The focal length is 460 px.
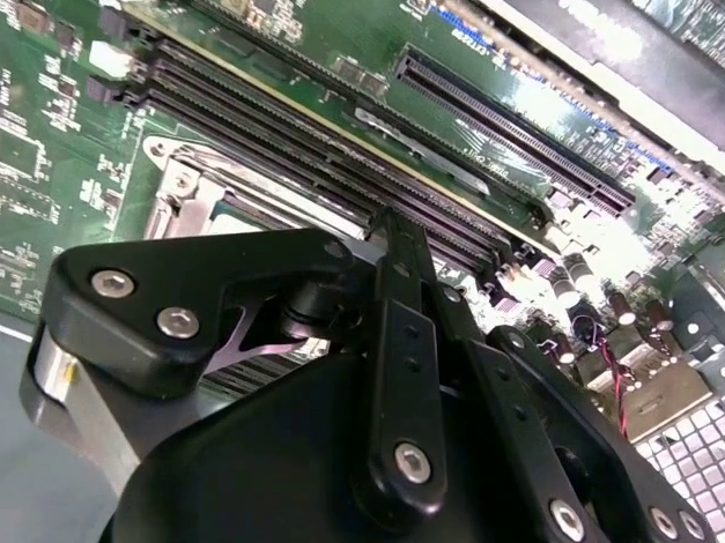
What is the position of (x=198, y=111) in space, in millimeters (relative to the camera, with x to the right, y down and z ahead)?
(-53, -52, 148)

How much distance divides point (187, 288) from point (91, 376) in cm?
2.0

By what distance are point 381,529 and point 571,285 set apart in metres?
0.143

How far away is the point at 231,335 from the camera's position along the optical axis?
0.323ft

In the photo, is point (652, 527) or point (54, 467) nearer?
point (652, 527)

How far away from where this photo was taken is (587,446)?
0.321 feet

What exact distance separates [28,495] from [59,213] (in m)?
0.109

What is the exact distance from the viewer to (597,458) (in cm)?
9.5

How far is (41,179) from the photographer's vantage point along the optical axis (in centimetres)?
17.1

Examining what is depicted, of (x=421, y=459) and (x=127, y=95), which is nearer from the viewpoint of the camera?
(x=421, y=459)

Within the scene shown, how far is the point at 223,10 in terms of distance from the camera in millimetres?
133

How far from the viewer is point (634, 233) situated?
0.168 metres

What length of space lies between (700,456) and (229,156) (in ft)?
0.641

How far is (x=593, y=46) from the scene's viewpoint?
0.071m

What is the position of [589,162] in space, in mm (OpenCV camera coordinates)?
(76, -37, 153)

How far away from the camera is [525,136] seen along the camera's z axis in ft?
0.453

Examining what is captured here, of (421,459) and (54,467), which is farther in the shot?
(54,467)

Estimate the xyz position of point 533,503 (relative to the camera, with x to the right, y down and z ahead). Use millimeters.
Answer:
(25, 34, 66)

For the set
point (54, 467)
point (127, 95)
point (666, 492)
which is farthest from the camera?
point (54, 467)

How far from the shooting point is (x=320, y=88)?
13.3 cm

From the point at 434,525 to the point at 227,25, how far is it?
0.136 metres

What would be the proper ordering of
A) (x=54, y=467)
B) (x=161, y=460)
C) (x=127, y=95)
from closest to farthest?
(x=161, y=460), (x=127, y=95), (x=54, y=467)

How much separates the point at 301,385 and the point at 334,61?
10.4 cm
